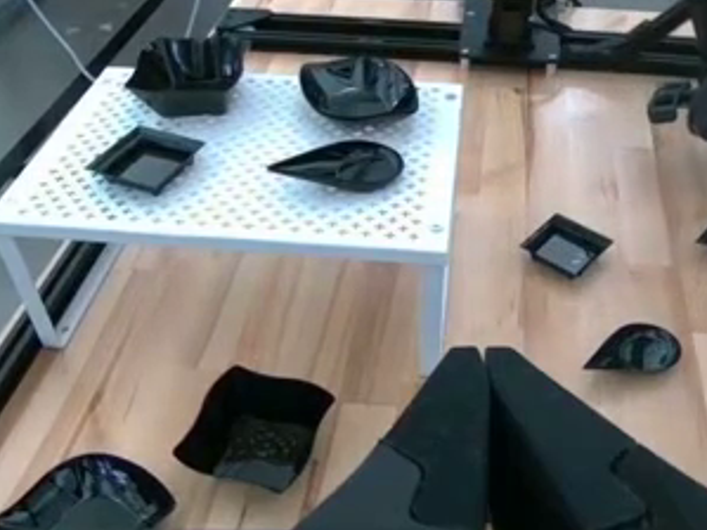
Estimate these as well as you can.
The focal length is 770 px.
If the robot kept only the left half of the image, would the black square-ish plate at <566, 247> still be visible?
no
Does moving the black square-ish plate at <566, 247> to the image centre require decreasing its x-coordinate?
yes
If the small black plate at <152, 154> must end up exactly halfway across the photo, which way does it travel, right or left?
right
